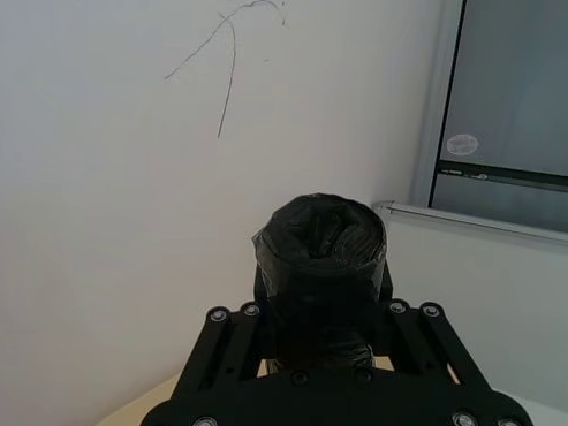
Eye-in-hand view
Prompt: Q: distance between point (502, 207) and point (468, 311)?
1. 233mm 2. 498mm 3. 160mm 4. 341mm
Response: 4

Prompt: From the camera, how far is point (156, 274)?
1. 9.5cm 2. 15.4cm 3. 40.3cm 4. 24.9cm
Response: 3

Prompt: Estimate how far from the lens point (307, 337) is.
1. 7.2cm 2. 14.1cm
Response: 2

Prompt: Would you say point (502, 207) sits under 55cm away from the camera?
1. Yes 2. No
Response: 2

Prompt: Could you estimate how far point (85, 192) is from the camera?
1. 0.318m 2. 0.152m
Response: 1

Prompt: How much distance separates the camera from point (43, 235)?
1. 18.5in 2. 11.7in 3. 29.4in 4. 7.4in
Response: 2

